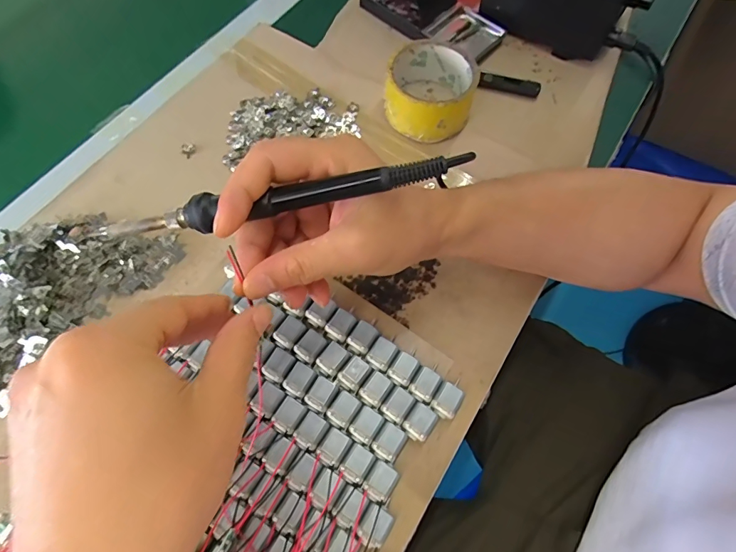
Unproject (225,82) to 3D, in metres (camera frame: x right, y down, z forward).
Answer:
(-0.150, -0.204, 0.433)

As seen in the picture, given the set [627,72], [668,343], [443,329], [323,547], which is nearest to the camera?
[323,547]

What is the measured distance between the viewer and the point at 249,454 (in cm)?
28.1

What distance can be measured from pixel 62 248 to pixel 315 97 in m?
0.272

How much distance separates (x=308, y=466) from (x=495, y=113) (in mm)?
373

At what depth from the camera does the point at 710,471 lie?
27.5 cm

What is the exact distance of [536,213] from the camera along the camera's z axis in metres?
0.281

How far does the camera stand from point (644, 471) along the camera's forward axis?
0.321m

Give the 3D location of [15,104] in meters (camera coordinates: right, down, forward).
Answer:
(-0.892, -0.435, 1.039)

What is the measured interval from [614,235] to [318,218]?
21.4cm

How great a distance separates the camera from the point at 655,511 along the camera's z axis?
30.1cm

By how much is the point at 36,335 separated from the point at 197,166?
0.626 ft

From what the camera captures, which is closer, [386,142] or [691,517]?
[691,517]

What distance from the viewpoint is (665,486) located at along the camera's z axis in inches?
11.82

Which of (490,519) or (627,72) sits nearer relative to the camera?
(490,519)

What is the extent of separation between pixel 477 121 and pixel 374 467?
0.336 meters

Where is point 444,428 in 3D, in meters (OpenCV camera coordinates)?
(0.057, 0.114, 0.307)

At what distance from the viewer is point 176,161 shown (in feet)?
1.285

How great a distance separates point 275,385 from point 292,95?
0.302m

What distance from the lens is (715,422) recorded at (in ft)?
0.934

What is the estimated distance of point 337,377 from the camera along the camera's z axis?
306mm

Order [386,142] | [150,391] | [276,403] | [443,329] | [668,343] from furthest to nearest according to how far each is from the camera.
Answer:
[668,343], [386,142], [443,329], [276,403], [150,391]

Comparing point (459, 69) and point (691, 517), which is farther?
point (459, 69)
